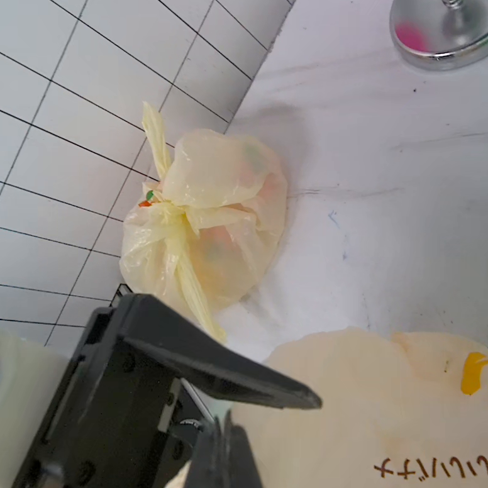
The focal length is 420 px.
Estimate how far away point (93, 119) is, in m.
0.60
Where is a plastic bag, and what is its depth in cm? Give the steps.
Pixel: (203, 228)
Opposite edges: (134, 206), (275, 251)
Apparent span = √((275 - 134)² + (251 - 206)²) = 148 px
Actual span ≈ 19.5 cm
Distance = focal length · actual span / apparent span = 420 · 19.5 / 148 = 55.3 cm
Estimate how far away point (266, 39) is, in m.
0.71
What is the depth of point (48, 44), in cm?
52.9
